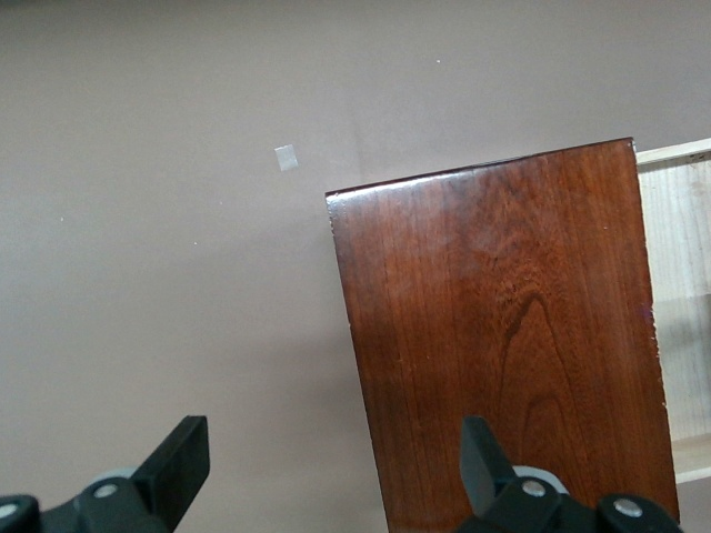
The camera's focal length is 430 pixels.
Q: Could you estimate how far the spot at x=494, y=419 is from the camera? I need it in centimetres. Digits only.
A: 36.9
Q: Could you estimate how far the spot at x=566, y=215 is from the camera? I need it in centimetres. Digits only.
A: 35.3
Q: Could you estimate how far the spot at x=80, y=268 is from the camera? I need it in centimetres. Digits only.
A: 58.0
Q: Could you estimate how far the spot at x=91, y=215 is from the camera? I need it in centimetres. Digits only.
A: 57.3
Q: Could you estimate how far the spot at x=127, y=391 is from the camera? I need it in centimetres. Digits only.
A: 59.4
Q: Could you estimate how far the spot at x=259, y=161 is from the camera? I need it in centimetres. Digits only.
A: 56.2
